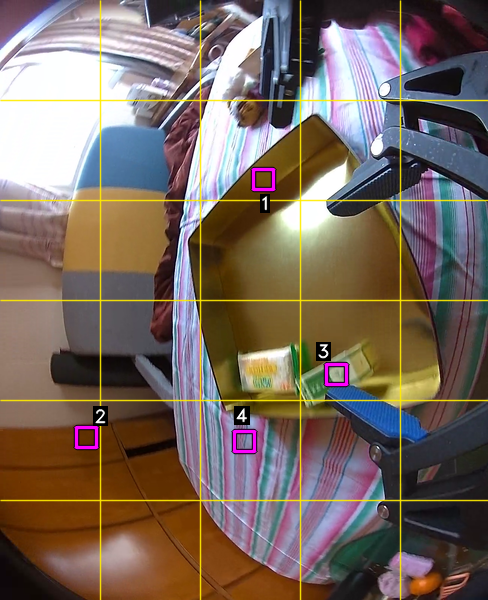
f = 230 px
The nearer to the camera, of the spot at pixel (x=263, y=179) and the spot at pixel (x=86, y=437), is the spot at pixel (x=263, y=179).
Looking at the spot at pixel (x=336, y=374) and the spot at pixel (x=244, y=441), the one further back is the spot at pixel (x=244, y=441).
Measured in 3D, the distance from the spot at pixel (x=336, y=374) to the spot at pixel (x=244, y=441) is twenty-five centimetres.
